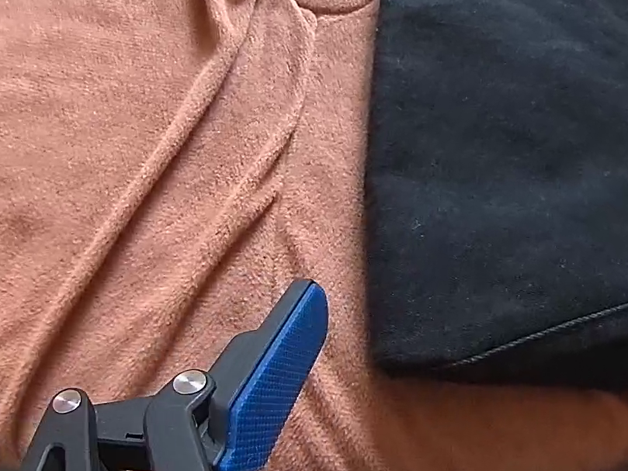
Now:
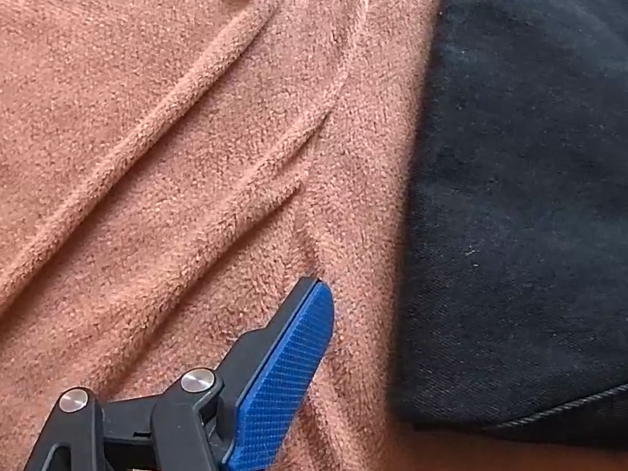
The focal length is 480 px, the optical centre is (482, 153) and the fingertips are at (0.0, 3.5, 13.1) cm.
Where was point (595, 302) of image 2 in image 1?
[532, 253]
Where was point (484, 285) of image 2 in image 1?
[431, 250]
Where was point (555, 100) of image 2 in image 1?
[487, 87]
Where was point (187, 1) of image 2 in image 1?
[163, 60]
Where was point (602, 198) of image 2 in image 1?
[538, 164]
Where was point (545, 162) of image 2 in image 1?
[481, 141]
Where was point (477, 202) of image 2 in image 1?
[422, 184]
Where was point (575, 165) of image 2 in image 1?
[510, 140]
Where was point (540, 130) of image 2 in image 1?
[475, 115]
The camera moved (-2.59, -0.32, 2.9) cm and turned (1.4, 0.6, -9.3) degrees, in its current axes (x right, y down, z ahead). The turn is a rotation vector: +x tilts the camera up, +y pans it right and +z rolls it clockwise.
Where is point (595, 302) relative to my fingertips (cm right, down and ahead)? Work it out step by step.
Same point in image 1: (532, 253)
Lens distortion: small
Corrected for the turn = (532, 253) rotated by (-1.4, -0.6, 9.3) degrees = (509, 272)
Shift in x = 509 - 595 = -86 px
Pixels from centre = 509 - 482 = 27 px
Depth = (focal length · move right - pixels from centre · move ahead) / shift = (480 · (-2.59) - 27 · 2.9) / (-86) = (-1243.2 - 78.3) / (-86) = -1321.5 / (-86) = 15.4 cm
Right of the camera ≈ 3.8 cm
Down from the camera ≈ 5.0 cm
Offset = (right, down, depth) - fingertips = (3.8, 5.0, 15.4) - (0.0, 3.5, 13.1) = (3.8, 1.5, 2.3) cm
Would closing now pinch that exact spot? no
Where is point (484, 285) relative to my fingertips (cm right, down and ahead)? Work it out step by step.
Same point in image 1: (431, 250)
Lens distortion: small
Corrected for the turn = (431, 250) rotated by (-1.4, -0.6, 9.3) degrees = (410, 252)
Shift in x = 410 - 484 = -74 px
Pixels from centre = 410 - 482 = -72 px
Depth = (focal length · move right - pixels from centre · move ahead) / shift = (480 · (-2.59) - (-72) · 2.9) / (-74) = (-1243.2 - (-208.8)) / (-74) = -1034.4 / (-74) = 14.0 cm
Right of the camera = (x - centre x) · depth / focal length = (484 - 482) · 14.0 / 480 = 0.1 cm
Down from the camera = (y - centre y) · depth / focal length = (285 - 153) · 14.0 / 480 = 3.9 cm
Offset = (right, down, depth) - fingertips = (0.1, 3.9, 14.0) - (0.0, 3.5, 13.1) = (0.1, 0.4, 0.9) cm
Would closing now pinch that exact spot? maybe
